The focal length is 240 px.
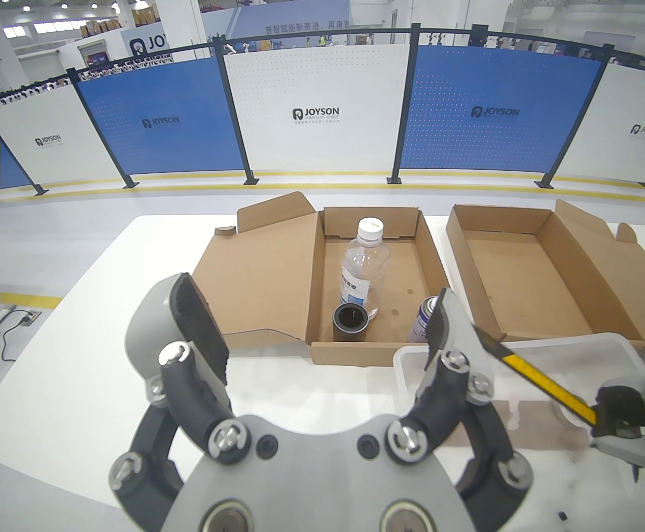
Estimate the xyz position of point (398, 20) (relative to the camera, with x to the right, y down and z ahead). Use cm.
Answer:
(68.9, -218.9, 190.8)

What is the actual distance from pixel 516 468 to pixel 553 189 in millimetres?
3066

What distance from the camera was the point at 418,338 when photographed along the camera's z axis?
1.127 ft

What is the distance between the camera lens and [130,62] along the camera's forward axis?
72.30 inches

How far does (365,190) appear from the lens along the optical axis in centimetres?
224.4

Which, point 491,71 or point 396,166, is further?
point 396,166

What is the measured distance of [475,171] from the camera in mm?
2305

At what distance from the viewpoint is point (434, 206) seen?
2.005 meters

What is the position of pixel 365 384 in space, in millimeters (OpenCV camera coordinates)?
(69, 155, 345)

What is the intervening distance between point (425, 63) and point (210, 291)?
227.6cm

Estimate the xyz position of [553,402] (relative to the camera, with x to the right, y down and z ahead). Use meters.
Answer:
(0.325, 0.173, 0.305)

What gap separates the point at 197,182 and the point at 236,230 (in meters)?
2.450

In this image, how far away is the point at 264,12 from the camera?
1989mm

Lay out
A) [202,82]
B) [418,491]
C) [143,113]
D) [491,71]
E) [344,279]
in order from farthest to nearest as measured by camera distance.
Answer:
[143,113] → [202,82] → [491,71] → [344,279] → [418,491]

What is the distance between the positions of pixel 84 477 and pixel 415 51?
8.426 ft

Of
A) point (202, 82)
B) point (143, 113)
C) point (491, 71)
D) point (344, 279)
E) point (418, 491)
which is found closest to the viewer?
point (418, 491)

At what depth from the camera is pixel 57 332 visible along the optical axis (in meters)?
0.431

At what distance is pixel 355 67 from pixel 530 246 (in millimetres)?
2008

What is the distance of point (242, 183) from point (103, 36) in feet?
6.674

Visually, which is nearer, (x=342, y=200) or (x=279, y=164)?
(x=342, y=200)

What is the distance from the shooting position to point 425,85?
70.87 inches

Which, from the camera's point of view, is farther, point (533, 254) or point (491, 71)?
point (491, 71)

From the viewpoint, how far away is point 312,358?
0.350 m
